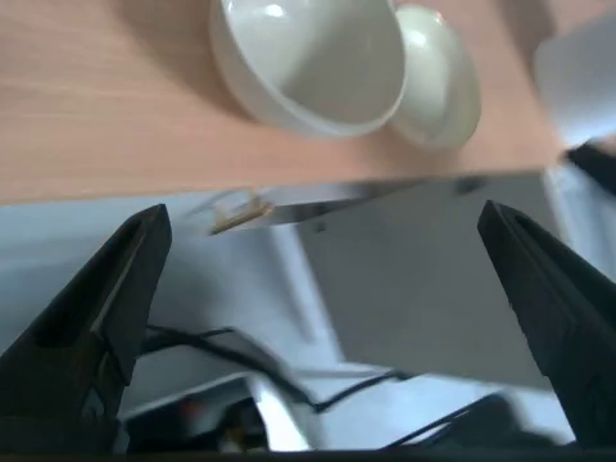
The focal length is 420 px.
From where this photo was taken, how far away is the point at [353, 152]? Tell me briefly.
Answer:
37.5 centimetres from the camera.
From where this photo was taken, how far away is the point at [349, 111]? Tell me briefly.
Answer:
31.5 centimetres from the camera.
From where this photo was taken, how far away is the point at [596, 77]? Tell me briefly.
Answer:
54.3 centimetres from the camera.
